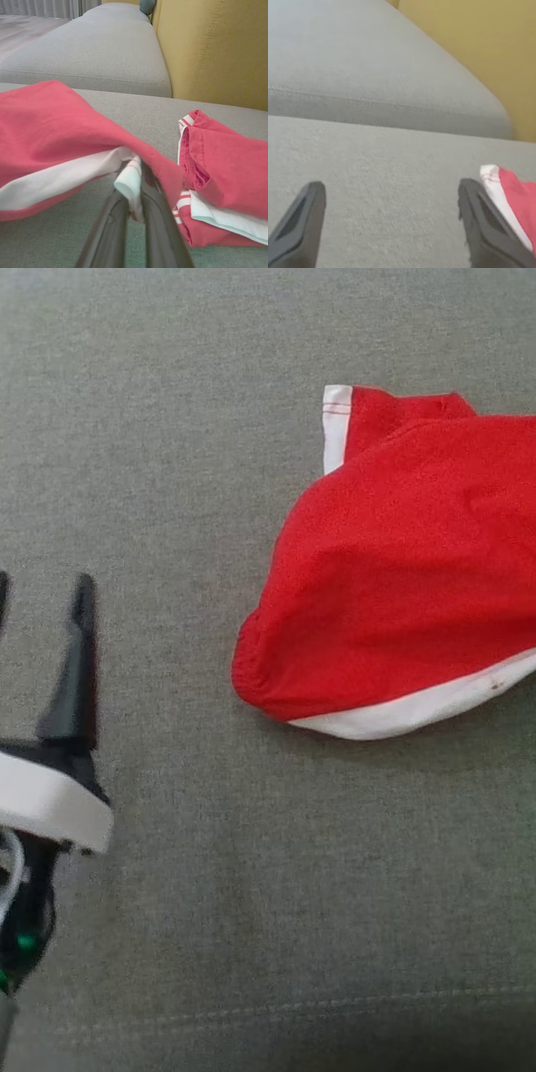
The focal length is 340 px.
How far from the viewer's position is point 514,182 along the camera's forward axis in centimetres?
31.7

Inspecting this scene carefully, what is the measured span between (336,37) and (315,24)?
8.5 cm

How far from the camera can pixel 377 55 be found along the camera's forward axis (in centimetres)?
67.8

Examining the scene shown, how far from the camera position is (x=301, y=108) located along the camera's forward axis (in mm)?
526

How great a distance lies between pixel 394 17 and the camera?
3.776 ft

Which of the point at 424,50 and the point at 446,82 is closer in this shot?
the point at 446,82

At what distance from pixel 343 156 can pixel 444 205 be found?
10.6 cm

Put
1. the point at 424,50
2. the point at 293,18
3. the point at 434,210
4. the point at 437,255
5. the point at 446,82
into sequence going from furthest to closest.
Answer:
the point at 424,50 > the point at 293,18 > the point at 446,82 > the point at 434,210 > the point at 437,255

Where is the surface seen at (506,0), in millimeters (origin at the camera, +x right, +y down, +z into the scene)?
(249, -319, 849)

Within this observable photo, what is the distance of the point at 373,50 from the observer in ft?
2.29

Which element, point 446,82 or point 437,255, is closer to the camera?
point 437,255

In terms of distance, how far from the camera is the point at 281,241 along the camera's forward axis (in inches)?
3.03

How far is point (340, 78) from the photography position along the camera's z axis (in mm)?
574

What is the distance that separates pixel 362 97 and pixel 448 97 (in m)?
0.17

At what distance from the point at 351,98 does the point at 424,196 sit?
0.30 m

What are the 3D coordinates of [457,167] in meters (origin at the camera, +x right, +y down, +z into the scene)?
(0.058, 0.035, 0.360)

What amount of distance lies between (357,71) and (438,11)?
669 mm

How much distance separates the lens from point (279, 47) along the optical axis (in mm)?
596

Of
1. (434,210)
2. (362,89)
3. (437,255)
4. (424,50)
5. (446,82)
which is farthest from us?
(424,50)

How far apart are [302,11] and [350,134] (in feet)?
1.89

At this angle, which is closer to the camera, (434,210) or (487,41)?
(434,210)

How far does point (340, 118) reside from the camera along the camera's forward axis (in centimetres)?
55.0

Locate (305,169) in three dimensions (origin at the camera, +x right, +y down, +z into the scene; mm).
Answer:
(-82, 30, 287)
